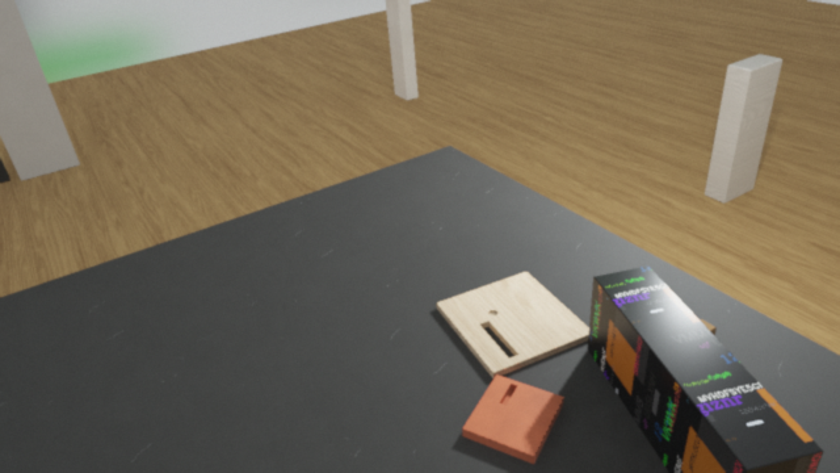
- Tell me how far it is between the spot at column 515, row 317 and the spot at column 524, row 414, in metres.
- 0.154 metres
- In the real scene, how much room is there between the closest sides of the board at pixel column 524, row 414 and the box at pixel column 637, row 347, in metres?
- 0.058 metres
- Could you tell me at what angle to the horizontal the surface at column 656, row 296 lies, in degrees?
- 0 deg
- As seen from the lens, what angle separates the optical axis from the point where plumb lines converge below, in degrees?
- 58 deg
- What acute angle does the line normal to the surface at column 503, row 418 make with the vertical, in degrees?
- 0 deg
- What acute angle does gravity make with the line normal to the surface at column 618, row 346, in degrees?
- 90 deg
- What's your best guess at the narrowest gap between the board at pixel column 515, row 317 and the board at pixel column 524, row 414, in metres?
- 0.006 metres
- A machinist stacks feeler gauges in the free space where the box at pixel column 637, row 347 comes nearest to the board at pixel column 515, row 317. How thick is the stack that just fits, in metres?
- 0.012 metres
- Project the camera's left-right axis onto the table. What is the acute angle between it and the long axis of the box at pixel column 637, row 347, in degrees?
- 78 deg
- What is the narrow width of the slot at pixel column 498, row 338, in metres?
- 0.013 metres
